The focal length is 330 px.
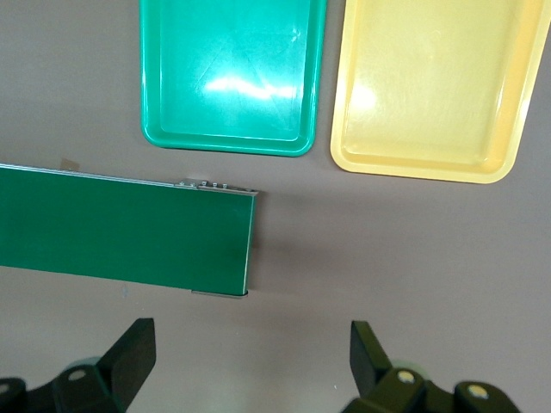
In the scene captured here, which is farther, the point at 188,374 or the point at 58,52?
the point at 188,374

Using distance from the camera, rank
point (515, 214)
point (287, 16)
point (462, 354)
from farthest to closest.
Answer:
point (462, 354), point (515, 214), point (287, 16)

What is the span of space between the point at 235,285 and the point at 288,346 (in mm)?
183

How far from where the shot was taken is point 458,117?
485 millimetres

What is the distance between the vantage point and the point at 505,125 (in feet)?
1.555

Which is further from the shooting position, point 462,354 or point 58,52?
point 462,354

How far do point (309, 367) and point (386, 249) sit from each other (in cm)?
25.4

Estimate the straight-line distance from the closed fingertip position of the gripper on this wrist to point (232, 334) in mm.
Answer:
454

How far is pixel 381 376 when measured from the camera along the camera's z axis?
0.365 feet

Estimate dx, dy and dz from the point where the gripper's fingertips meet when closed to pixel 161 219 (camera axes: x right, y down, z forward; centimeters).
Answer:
(-15.2, -4.3, 30.1)

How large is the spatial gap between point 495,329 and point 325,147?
0.424 meters

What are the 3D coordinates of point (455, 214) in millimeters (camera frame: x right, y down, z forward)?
(277, 11, 518)

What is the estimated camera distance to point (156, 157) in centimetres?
51.8

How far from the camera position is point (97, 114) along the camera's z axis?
19.98 inches

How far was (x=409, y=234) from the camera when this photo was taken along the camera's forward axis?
0.529 metres

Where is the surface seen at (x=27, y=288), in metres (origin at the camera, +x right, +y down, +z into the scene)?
(-0.439, 0.142, 0.578)

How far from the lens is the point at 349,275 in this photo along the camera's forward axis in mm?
549

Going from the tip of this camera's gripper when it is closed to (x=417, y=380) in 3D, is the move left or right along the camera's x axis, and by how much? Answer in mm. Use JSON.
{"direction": "right", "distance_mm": 54}

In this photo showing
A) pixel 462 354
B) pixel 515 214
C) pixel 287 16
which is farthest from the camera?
pixel 462 354

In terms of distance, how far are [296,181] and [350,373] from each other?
0.361 metres

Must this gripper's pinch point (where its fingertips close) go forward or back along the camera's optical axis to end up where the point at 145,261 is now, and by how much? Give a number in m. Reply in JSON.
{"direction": "forward", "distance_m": 0.315}

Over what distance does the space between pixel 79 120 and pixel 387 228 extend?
51.0 centimetres

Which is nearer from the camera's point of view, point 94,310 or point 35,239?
point 35,239

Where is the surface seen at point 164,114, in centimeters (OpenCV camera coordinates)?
(-17.1, -14.2, 50.1)

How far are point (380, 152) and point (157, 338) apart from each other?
49.4 centimetres

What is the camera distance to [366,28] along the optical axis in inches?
18.23

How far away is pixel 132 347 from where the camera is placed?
12.6 cm
